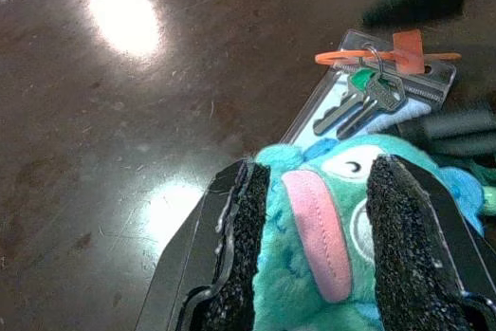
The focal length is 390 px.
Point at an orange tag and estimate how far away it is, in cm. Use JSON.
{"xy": [408, 51], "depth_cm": 20.5}
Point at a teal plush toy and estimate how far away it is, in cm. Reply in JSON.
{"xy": [315, 281], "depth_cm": 11.8}
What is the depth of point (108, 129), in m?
0.211
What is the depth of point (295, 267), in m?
0.119
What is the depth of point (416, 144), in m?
0.167
